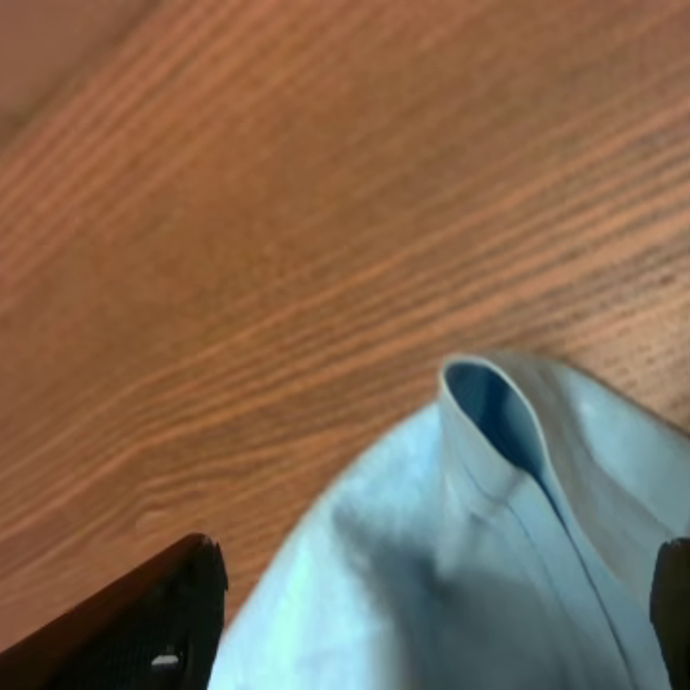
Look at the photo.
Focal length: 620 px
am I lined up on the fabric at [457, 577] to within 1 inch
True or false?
False.
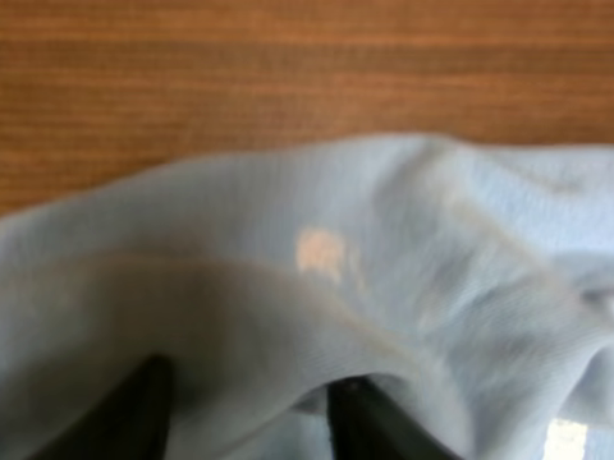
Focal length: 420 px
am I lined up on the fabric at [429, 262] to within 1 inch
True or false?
False.
